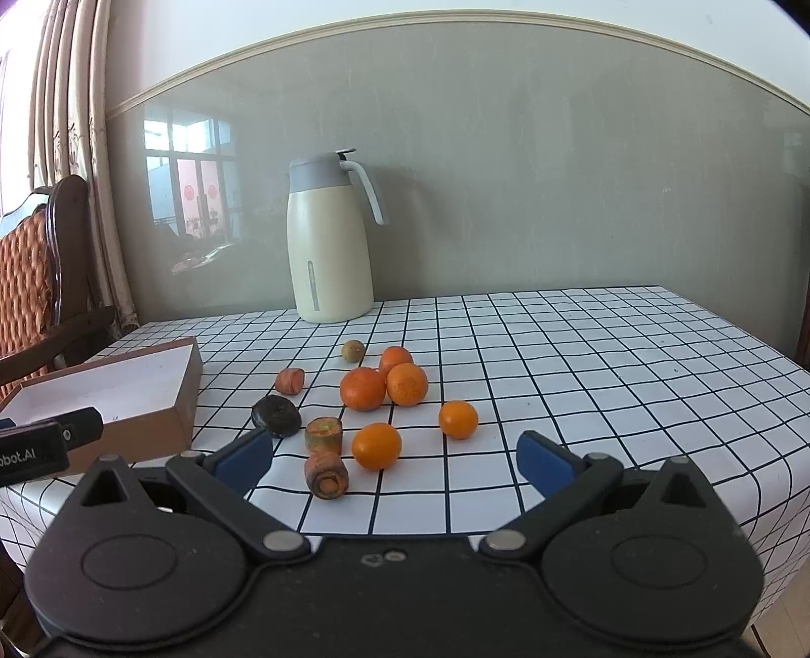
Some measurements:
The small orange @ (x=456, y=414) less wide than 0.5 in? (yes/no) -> No
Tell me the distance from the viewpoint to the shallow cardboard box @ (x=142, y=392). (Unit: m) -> Estimated at 0.407 m.
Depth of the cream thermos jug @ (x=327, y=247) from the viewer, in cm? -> About 55.3 cm.
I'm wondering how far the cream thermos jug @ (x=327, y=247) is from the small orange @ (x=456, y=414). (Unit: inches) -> Around 14.4 in, point to point.
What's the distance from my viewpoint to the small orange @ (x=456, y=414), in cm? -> Looks like 28.5 cm.
